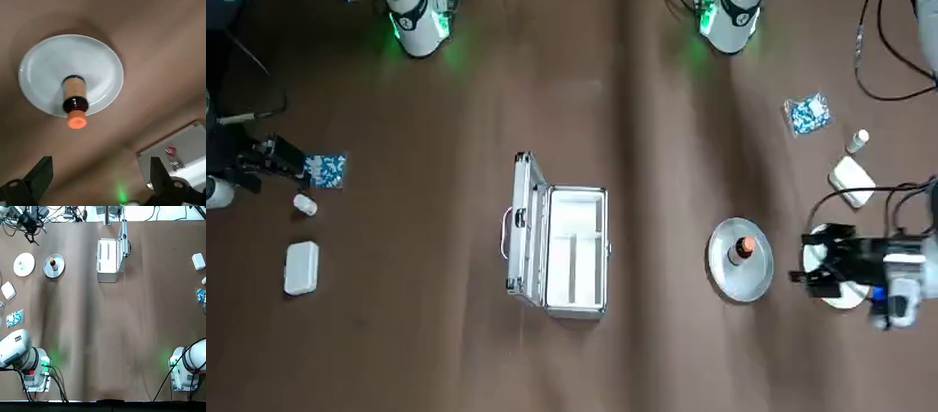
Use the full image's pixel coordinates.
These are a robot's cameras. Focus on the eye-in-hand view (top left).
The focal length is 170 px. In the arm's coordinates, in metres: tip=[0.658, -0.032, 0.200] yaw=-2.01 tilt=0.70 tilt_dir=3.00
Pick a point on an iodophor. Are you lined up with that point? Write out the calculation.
Iodophor: at (75, 103)
Where the gripper would land if lowered straight down: (81, 57)
Gap right in the image ≈ -0.021 m
Gap up in the image ≈ -0.041 m
Image right, in the arm's axes = (cos(yaw), sin(yaw)) = (cos(-2.01), sin(-2.01)) = (-0.425, -0.905)
Image up, in the arm's axes = (-sin(yaw), cos(yaw)) = (0.905, -0.425)
Move = gap right × image right + gap up × image up = -0.021 × (-0.425, -0.905) + (-0.041) × (0.905, -0.425) = (-0.028, 0.036) m
New position = tip + move = (0.658, -0.032) + (-0.028, 0.036) = (0.630, 0.004) m
Distance to move = √((-0.028)² + 0.036²) = 0.046 m
Lined up (within 0.02 m)? 0.046 ≥ 0.02, so no
